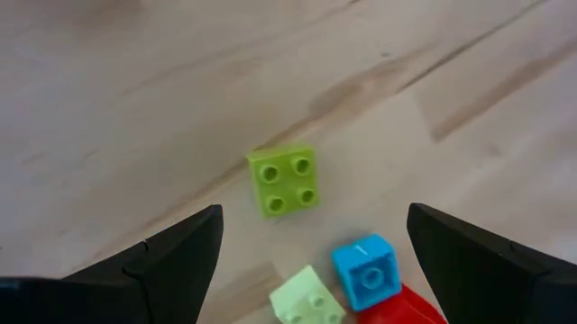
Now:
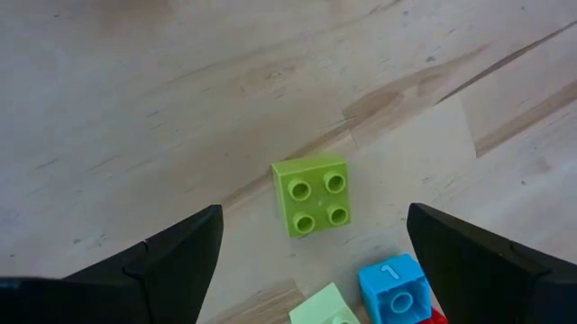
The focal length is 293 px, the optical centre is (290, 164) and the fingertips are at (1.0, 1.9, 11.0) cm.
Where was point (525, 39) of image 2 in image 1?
[467, 34]
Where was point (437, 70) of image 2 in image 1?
[393, 64]
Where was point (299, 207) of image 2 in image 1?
[271, 189]
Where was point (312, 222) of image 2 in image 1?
[283, 203]
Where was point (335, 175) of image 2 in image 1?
[302, 159]
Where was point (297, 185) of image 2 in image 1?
[268, 169]
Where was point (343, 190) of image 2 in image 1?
[310, 173]
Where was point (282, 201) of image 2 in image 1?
[255, 185]
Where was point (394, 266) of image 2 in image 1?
[364, 245]
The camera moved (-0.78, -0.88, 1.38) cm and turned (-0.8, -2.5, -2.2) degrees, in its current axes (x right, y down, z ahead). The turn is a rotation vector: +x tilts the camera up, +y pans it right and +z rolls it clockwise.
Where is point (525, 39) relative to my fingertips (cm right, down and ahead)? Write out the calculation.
Same point in image 1: (467, 34)
Lens distortion: small
Without the rotation = (467, 34) rotated by (0.8, 2.5, 2.2) degrees = (491, 33)
Disparity in x = 491 - 525 = -34 px
Pixels from centre = 491 - 290 = 201 px
Depth = (focal length * move right - pixels from centre * move ahead) / disparity = (293 * (-0.78) - 201 * 1.38) / (-34) = (-228.54 - 277.38) / (-34) = -505.92 / (-34) = 14.9 cm
Right of the camera ~ 12.1 cm
Down from the camera ~ -6.5 cm
From the fingertips = (right, down, depth) - fingertips = (12.1, -6.5, 14.9) - (1.0, 1.9, 11.0) = (11.1, -8.4, 3.9) cm
Between the fingers? no
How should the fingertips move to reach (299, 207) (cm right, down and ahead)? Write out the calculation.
Same point in image 1: (271, 189)
Lens distortion: small
Without the rotation = (271, 189) rotated by (0.8, 2.5, 2.2) degrees = (283, 184)
Disparity in y = 184 - 207 = -23 px
Pixels from centre = 184 - 164 = 20 px
Depth = (focal length * move down - pixels from centre * move ahead) / disparity = (293 * (-0.88) - 20 * 1.38) / (-23) = (-257.84 - 27.6) / (-23) = -285.44 / (-23) = 12.4 cm
Right of the camera = (x - centre x) * depth / focal length = (299 - 290) * 12.4 / 293 = 0.4 cm
Down from the camera = (y - centre y) * depth / focal length = (207 - 164) * 12.4 / 293 = 1.8 cm
From the fingertips = (right, down, depth) - fingertips = (0.4, 1.8, 12.4) - (1.0, 1.9, 11.0) = (-0.6, -0.1, 1.4) cm
Between the fingers? maybe
